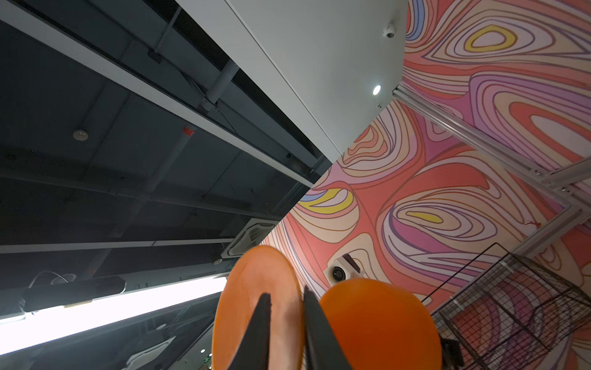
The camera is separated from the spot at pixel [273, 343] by 9 cm.
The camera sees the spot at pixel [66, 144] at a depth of 193 cm.
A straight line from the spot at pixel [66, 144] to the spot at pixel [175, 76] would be 123 cm long.
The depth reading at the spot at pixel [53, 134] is 184 cm.
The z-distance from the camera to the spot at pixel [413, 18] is 53 cm.
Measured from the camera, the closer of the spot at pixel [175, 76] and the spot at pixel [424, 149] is the spot at pixel [424, 149].
